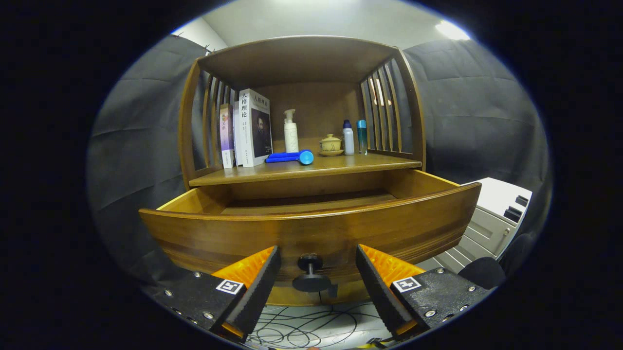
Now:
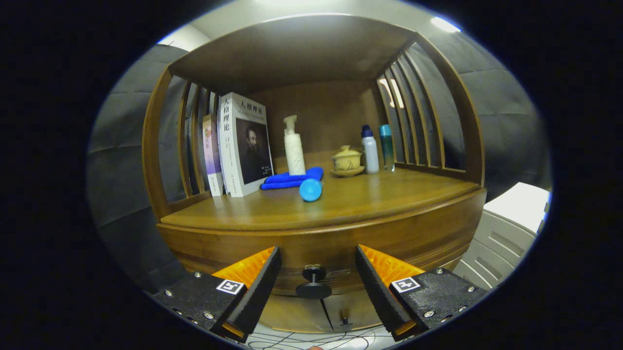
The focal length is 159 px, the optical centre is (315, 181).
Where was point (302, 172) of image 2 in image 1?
[297, 151]
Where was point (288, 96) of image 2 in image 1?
[287, 92]
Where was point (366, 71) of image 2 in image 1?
[352, 76]
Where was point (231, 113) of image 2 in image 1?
[248, 104]
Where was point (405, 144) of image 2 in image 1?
[376, 135]
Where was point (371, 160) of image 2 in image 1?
[348, 145]
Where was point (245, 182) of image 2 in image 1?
[255, 155]
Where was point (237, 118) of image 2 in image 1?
[252, 109]
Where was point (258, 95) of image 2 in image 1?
[263, 89]
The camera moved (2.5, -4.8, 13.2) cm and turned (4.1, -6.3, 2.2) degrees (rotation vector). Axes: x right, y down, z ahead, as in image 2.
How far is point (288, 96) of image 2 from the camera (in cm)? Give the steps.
Same point in image 1: (287, 92)
Lens distortion: too large to triangulate
Depth by eye: about 45.8 cm
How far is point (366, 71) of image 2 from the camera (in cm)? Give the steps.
Same point in image 1: (352, 76)
Lens distortion: too large to triangulate
Depth by eye: about 36.5 cm
